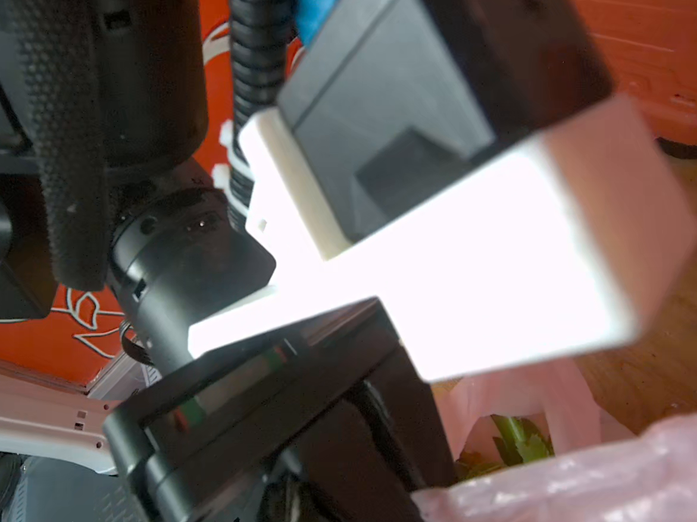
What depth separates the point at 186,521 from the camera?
0.08 meters

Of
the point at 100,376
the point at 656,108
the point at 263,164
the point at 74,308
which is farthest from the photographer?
the point at 100,376

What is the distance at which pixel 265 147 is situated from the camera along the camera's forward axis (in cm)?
6.6

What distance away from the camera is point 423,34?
0.05 m

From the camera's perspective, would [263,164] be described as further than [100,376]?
No

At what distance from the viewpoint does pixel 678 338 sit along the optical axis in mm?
374

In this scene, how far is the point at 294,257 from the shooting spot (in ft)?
0.23

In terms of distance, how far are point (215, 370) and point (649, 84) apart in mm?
490

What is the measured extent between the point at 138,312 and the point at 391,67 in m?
0.11

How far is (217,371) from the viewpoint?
0.09 meters

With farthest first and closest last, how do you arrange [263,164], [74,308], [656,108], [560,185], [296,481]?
[74,308]
[656,108]
[296,481]
[263,164]
[560,185]

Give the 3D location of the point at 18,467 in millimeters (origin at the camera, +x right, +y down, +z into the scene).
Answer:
(-667, 391, 701)

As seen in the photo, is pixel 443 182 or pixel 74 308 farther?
pixel 74 308

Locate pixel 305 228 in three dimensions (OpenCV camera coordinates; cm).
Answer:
(-0.7, -0.5, 6.5)

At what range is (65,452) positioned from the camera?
337 millimetres

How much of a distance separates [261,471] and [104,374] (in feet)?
2.59

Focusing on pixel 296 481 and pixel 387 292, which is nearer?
pixel 387 292

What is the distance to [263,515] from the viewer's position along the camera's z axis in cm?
7.8

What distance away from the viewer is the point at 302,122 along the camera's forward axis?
6.4 cm

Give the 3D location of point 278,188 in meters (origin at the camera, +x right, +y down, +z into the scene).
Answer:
(-0.012, -0.011, 0.066)

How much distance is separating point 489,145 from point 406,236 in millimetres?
14

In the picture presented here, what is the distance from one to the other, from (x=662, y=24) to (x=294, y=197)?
53.8 centimetres

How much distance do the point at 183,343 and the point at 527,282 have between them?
0.311 feet
